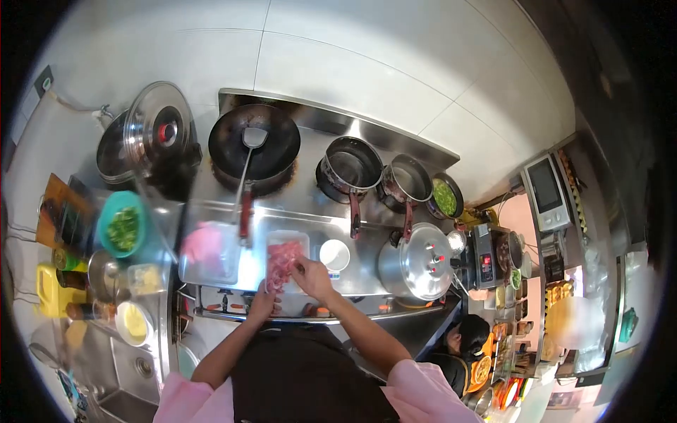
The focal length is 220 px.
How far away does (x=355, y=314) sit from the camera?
1.494 feet

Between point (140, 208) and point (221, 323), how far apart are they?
0.94 m

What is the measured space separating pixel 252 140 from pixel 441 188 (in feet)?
3.08

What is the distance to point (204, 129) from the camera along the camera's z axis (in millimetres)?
874

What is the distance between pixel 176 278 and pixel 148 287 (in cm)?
12.2

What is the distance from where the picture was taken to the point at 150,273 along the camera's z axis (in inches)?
20.50

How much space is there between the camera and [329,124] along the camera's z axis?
919 millimetres

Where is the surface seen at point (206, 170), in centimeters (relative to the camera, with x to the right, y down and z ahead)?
(-46.6, -18.2, 68.5)

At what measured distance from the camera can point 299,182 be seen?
838mm

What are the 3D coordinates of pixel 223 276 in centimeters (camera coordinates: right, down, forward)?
(-37.7, 19.9, 65.9)

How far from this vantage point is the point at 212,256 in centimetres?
66.2

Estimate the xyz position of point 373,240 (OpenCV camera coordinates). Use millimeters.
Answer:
(174, 90, 901)

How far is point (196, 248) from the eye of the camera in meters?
0.65

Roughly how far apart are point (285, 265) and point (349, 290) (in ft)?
1.29

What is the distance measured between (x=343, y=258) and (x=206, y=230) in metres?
0.51

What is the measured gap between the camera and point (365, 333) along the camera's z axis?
42.7 cm

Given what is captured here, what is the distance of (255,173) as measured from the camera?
0.77 m

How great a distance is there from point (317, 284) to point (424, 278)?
1.446ft
